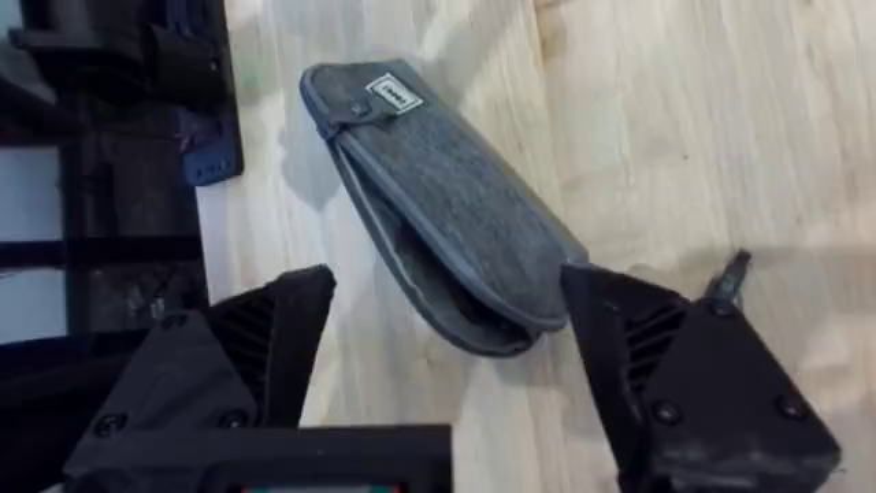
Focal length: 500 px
camera-to-bag located at 452,192 distance (centimeters) ... 28
physical length of the bag located at 452,192 (centimeters) ... 22
